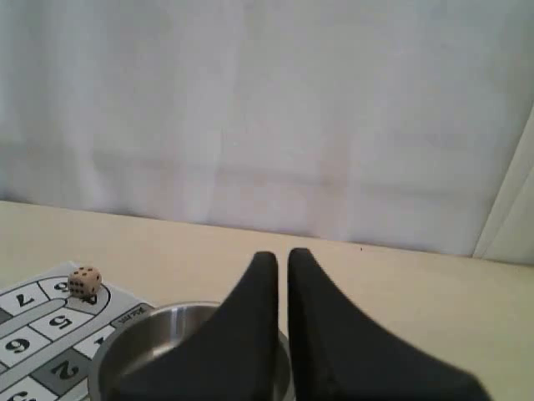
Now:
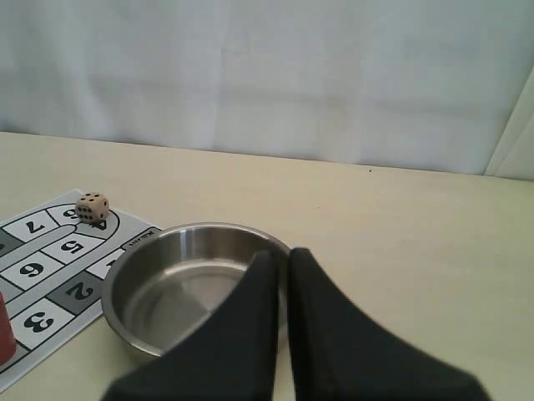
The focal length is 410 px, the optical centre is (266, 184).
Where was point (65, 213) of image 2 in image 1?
[56, 286]
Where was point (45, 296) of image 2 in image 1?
[29, 375]
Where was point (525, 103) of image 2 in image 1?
[507, 190]
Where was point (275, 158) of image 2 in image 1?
[268, 234]
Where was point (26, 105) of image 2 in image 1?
[28, 176]
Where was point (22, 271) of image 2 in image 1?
[8, 347]
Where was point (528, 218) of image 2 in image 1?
[517, 303]
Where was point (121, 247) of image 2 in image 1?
[110, 324]
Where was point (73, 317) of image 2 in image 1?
[56, 397]
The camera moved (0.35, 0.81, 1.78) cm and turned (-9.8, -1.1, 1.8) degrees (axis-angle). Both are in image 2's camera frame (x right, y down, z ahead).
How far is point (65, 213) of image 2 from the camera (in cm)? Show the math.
Same point in image 1: (56, 286)
Lens distortion: small
With the camera's turn undone = (56, 286) rotated by (9.8, 1.1, -1.8) degrees = (74, 219)
Shift in x = 74 - 65 = 9 px, too small to triangulate
Depth by eye ≈ 52.6 cm
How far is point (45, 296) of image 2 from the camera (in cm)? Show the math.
Same point in image 1: (29, 375)
Lens distortion: small
With the camera's turn undone = (29, 375) rotated by (9.8, 1.1, -1.8) degrees = (58, 300)
Shift in x = 58 - 45 = 13 px
Pixels from centre = 58 - 266 = -208 px
Depth = (focal length × move right - pixels from centre × move ahead) / shift = (410 × 0.35 - (-208) × 1.78) / 13 = (143.5 - (-370.24)) / 13 = 513.74 / 13 = 39.5 cm
